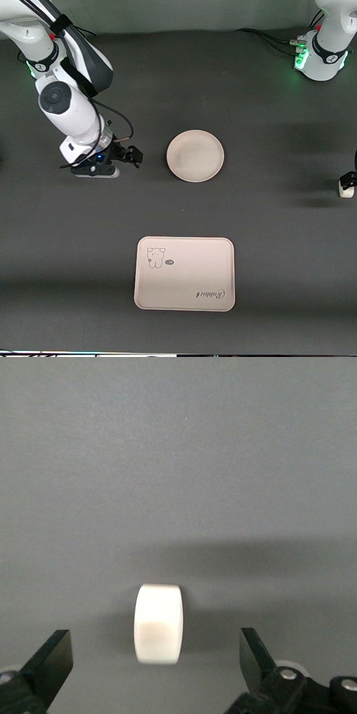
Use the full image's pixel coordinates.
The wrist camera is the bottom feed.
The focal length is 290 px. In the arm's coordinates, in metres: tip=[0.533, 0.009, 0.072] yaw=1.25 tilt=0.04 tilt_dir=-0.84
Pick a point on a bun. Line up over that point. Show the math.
Bun: pixel (158, 613)
Where the gripper would land: (162, 612)
Offset right in the picture ≈ -0.003 m
Offset up in the picture ≈ -0.001 m
Picture right, in the arm's axes = (cos(yaw), sin(yaw)) = (cos(1.25), sin(1.25)) = (0.315, 0.949)
Picture up, in the arm's axes = (-sin(yaw), cos(yaw)) = (-0.949, 0.315)
Move = offset right * picture right + offset up * picture up = -0.003 * (0.315, 0.949) + (-0.001) * (-0.949, 0.315) = (0.000, -0.003) m
New position = tip + move = (0.533, 0.009) + (0.000, -0.003) = (0.533, 0.006) m
Length of the move = sqrt(0.000^2 + (-0.003)^2) = 0.003 m
Lined up before moving (within 0.02 m)? 0.003 < 0.02, so yes
